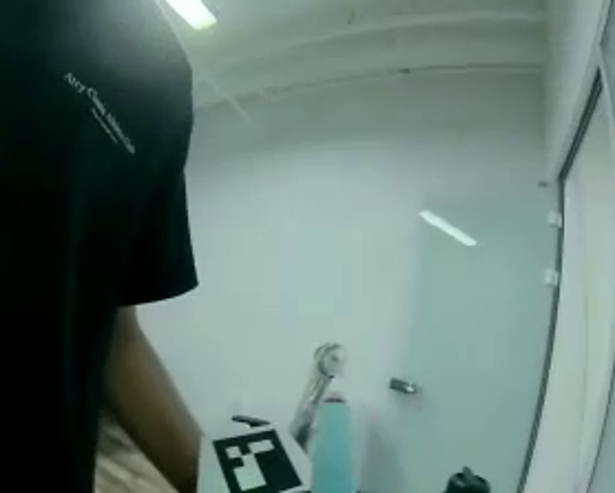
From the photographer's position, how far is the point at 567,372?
112.9 cm

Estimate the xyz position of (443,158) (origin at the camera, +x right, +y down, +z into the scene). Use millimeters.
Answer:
(828, -574, 2021)

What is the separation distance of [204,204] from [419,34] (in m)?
2.041

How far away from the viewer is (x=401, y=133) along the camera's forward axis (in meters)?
2.195

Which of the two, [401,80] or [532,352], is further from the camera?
[401,80]

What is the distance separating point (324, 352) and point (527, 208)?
54.63 inches

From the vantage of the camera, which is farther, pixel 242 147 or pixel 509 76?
pixel 242 147

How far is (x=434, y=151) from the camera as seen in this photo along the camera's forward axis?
2057mm

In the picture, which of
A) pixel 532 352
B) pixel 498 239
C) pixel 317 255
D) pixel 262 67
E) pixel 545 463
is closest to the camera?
pixel 545 463

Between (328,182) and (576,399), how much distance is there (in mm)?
1914

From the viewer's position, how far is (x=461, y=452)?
1.499 m

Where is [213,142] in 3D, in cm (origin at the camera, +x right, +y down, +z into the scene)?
(-82.8, -93.9, 299.9)

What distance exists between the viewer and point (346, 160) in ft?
7.632

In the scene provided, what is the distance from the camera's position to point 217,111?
3088 millimetres

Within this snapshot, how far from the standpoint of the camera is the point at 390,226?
2060 millimetres

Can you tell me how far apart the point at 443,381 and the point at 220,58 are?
2832 millimetres

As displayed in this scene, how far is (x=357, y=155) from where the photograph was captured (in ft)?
7.541

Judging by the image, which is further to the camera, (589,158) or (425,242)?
(425,242)

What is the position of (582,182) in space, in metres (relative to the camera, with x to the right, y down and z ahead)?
(1.200, -0.349, 1.250)

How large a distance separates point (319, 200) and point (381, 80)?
0.995m

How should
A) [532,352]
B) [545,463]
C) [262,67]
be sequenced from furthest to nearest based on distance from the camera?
[262,67], [532,352], [545,463]

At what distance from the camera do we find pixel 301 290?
2.216 meters

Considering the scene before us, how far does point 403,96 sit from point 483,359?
1798 mm
